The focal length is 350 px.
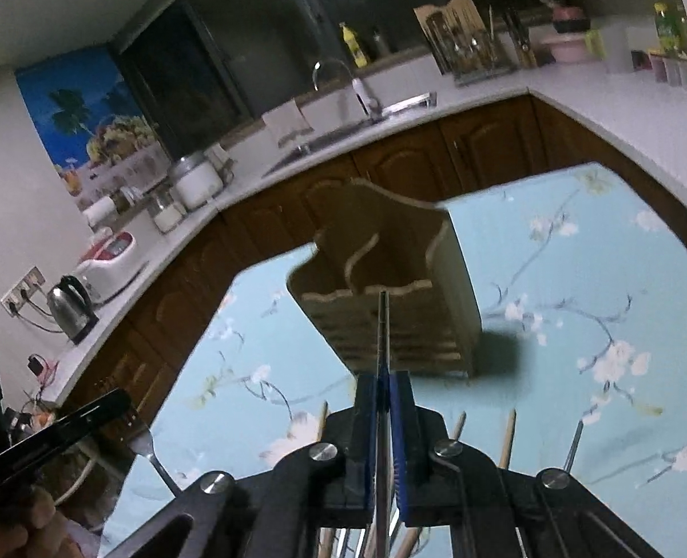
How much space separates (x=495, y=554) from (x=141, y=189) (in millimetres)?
2417

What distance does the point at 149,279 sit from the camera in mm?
1199

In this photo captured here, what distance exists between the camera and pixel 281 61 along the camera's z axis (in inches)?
69.72

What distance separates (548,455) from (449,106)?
1197 millimetres

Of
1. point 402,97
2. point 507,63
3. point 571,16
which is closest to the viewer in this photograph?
point 571,16

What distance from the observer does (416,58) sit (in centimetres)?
145.7

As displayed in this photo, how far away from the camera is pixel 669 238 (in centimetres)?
28.5

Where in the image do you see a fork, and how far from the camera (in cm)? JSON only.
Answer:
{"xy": [146, 447], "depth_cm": 21.4}

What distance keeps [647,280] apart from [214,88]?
239.3 cm

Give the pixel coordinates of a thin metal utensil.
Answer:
[384,322]

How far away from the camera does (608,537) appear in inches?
1.45

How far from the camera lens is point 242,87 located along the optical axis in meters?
1.91

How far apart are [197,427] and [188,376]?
5.72 inches

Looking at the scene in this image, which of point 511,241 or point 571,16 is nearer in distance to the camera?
point 511,241

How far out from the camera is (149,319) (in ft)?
3.83

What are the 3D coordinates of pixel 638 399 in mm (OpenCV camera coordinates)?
(231, 95, 194)

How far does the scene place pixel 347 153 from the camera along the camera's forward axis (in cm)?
131.2

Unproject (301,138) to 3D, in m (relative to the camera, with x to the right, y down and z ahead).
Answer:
(-0.245, -0.784, 1.864)

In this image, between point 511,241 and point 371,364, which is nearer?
point 371,364
